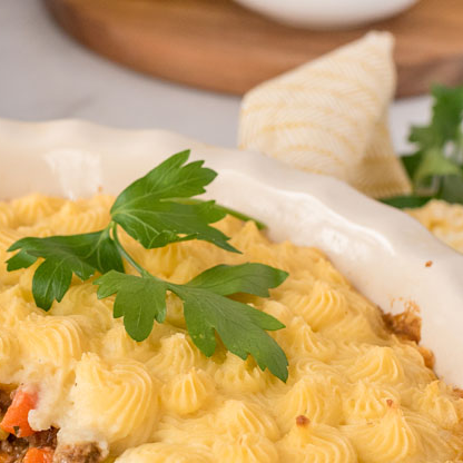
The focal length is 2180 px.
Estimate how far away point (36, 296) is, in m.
0.59
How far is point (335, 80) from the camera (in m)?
0.70
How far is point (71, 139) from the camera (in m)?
0.66
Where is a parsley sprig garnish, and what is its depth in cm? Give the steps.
Position in the image: (143, 289)
Edge pixels: (20, 238), (282, 324)
Size in pixels = √((282 - 20)² + (324 - 238)²) = 276 px
Actual size ≈ 7.4 cm
Depth = focal length × actual size / size in pixels = 2180 × 7.4 / 276 = 58.4 cm
